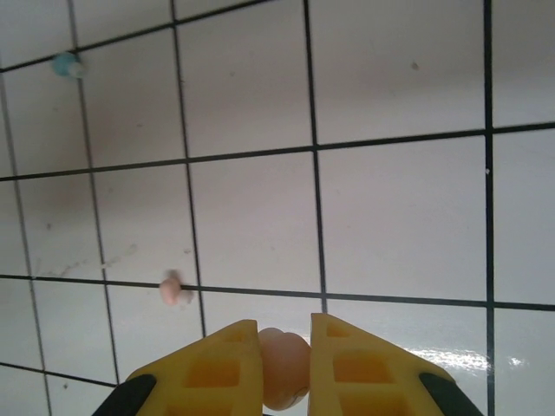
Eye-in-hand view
The point at (400, 18) and the teal earbud @ (65, 63) differ in depth, and the closer of them is the point at (400, 18).
Measured from the camera, the point at (205, 282) is 26.8 cm away.
Measured from the camera, the point at (16, 168) is 32.9 cm away.
